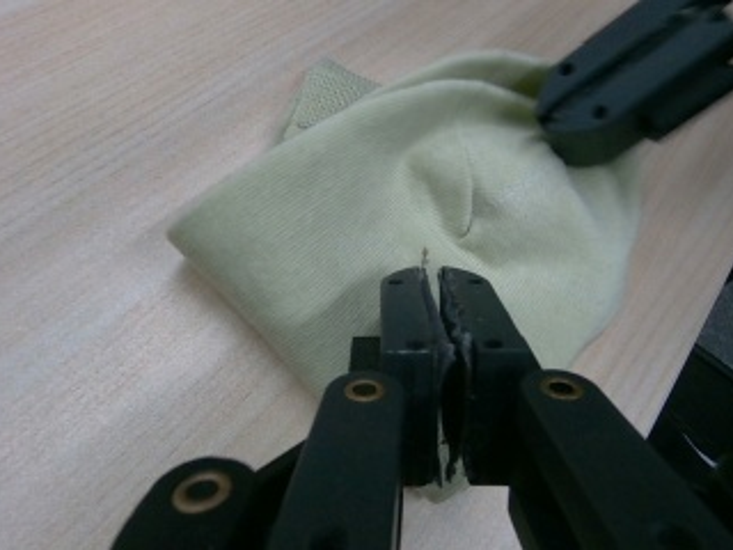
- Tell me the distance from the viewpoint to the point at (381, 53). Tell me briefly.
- Approximately 0.154 m.
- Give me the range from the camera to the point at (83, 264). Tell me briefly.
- Estimated at 0.110 m.
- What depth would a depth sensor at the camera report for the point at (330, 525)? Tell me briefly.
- Close to 0.048 m.
